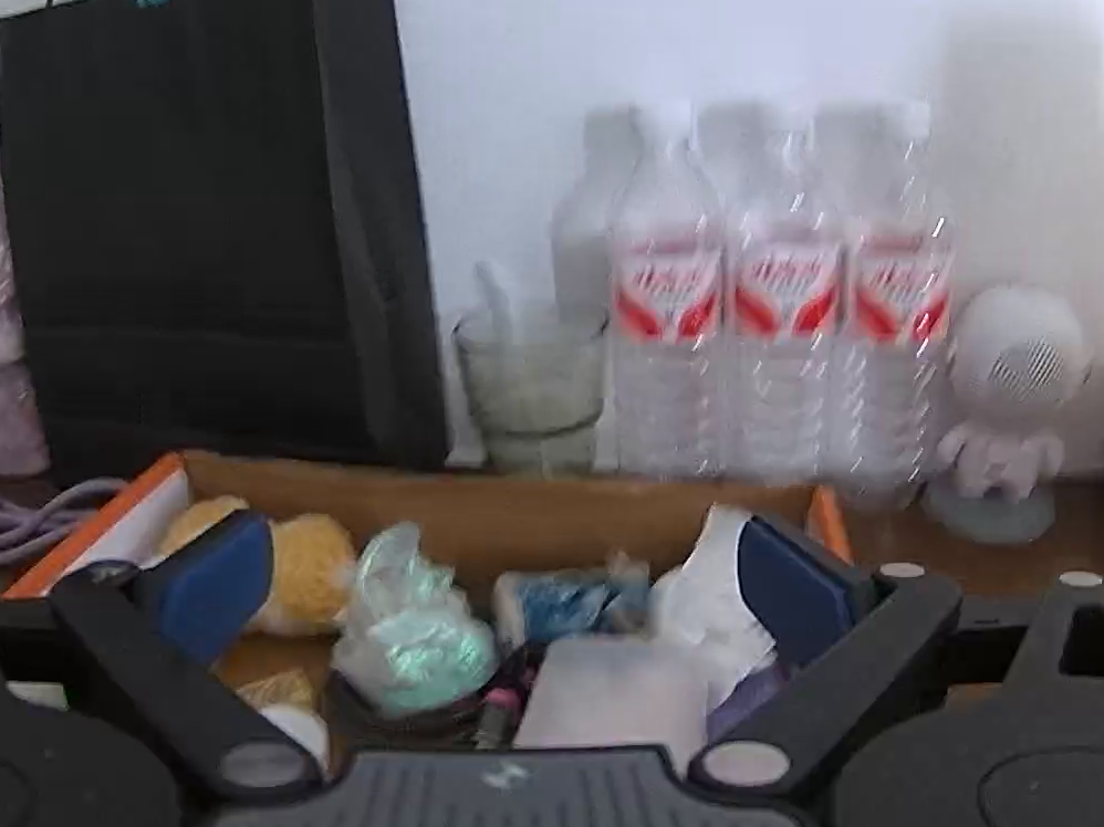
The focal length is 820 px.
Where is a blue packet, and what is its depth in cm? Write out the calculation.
Position in the image: (561, 599)
Edges: (494, 614), (650, 595)
Span in the image = √((650 - 494)² + (614 - 595)²) = 157 px
True span ≈ 6.7 cm
Depth = focal length · true span / span in the image = 820 · 6.7 / 157 = 35.0 cm
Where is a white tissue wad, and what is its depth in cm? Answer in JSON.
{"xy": [711, 582], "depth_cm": 32.0}
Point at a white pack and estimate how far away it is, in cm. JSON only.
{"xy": [612, 692], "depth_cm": 26.8}
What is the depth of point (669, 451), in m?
0.451
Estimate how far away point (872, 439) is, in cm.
41.7
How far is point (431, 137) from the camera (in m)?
0.476
